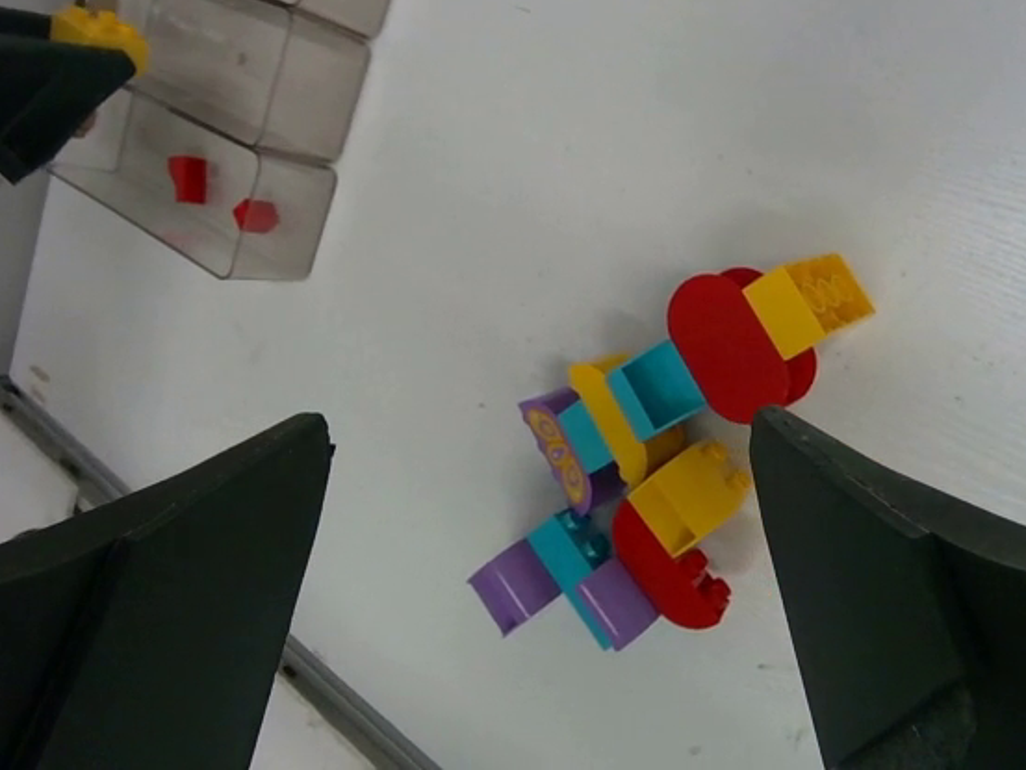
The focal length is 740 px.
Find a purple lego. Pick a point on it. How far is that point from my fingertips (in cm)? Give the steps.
Where the fingertips would meet: at (538, 425), depth ≈ 14.9 cm
Purple lego: at (513, 585), depth ≈ 33.7 cm
Ahead = object depth - fingertip depth = 33.7 - 14.9 = 18.8 cm
Right of the fingertips ≈ -1.8 cm
Down from the fingertips ≈ 9.8 cm
Distance = √(ahead² + right² + down²) = √(18.8² + (-1.8)² + 9.8²) = 21.3 cm
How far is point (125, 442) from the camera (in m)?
0.57
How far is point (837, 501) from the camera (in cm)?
10.2
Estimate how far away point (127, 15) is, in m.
0.52
